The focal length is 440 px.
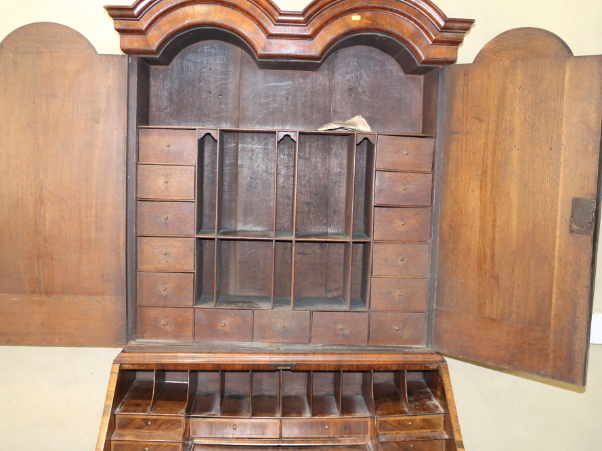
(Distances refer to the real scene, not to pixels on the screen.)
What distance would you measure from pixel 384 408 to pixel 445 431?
0.26 meters

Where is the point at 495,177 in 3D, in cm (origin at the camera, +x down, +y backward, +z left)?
(-19, -176, -77)

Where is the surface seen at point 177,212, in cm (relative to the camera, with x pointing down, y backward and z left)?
(-6, -190, 53)

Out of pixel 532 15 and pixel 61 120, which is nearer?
pixel 61 120

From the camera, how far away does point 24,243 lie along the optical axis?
182 centimetres

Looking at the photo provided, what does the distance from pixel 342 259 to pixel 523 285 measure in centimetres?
83

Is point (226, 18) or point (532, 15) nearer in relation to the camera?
point (226, 18)

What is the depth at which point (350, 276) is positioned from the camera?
1.98 metres

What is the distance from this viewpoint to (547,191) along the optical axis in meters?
1.65

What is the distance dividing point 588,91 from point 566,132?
150 millimetres

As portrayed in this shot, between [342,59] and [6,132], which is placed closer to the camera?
[6,132]

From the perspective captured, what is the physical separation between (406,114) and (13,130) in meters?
1.72

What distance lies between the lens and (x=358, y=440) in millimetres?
1917

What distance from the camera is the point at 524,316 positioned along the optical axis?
173 centimetres

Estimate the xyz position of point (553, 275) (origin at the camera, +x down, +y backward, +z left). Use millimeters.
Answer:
(185, -1656, -933)

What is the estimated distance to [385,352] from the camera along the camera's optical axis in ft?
6.35

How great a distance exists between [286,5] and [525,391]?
2.44 meters

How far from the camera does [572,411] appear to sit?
96.3 inches

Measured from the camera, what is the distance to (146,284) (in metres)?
1.92

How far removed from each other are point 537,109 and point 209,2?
4.37 ft

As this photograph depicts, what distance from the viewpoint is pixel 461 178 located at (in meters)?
1.86
